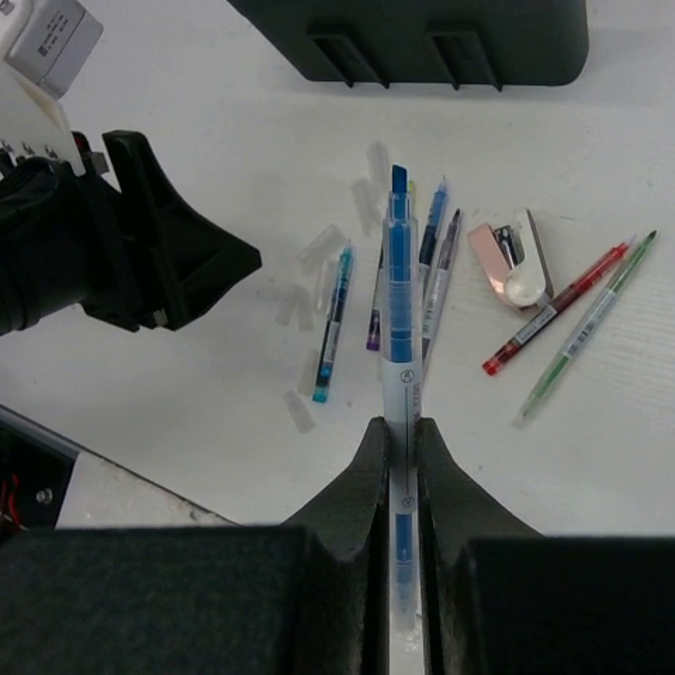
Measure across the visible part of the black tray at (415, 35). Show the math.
Physical size ≈ 22.7 cm
Edge pixels: (273, 45), (588, 45)
Size in the image = 588 − 273 = 315 px
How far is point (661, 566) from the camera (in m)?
0.032
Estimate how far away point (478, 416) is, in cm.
36.0
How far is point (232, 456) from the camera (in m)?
0.429
